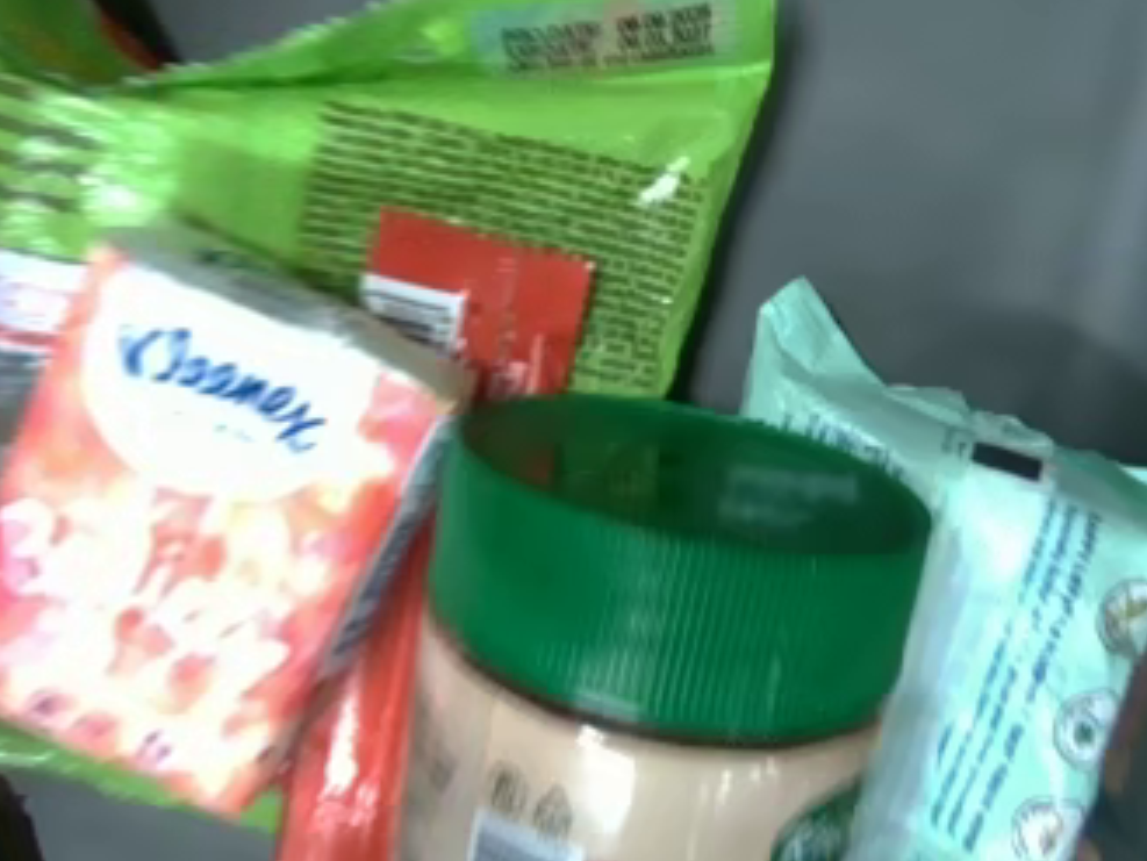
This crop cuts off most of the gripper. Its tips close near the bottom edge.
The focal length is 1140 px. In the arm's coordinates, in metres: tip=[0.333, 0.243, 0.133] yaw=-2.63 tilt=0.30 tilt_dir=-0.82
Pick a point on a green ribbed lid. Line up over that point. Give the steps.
Green ribbed lid: pixel (678, 552)
Spot straight below the gripper: (621, 678)
Error right in the image ≈ 0.006 m
Error up in the image ≈ 0.015 m
Image right, in the arm's axes = (cos(yaw), sin(yaw)) = (cos(-2.63), sin(-2.63)) = (-0.872, -0.490)
Image up, in the arm's axes = (-sin(yaw), cos(yaw)) = (0.490, -0.872)
Move = error right × image right + error up × image up = 0.006 × (-0.872, -0.490) + 0.015 × (0.490, -0.872) = (0.002, -0.016) m
Target = tip + move = (0.333, 0.243) + (0.002, -0.016) = (0.335, 0.227) m
Distance to move = √(0.002² + (-0.016)²) = 0.016 m
Lined up before moving (within 0.02 m)? 0.016 < 0.02, so yes
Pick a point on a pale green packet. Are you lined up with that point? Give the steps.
Pale green packet: pixel (1065, 545)
Spot straight below the gripper: (621, 678)
Error right in the image ≈ 0.064 m
Error up in the image ≈ 0.004 m
Image right, in the arm's axes = (cos(yaw), sin(yaw)) = (cos(-2.63), sin(-2.63)) = (-0.872, -0.490)
Image up, in the arm's axes = (-sin(yaw), cos(yaw)) = (0.490, -0.872)
Move = error right × image right + error up × image up = 0.064 × (-0.872, -0.490) + 0.004 × (0.490, -0.872) = (-0.054, -0.035) m
Target = tip + move = (0.333, 0.243) + (-0.054, -0.035) = (0.279, 0.208) m
Distance to move = √((-0.054)² + (-0.035)²) = 0.064 m
Lined up (within 0.02 m)? 0.064 ≥ 0.02, so no
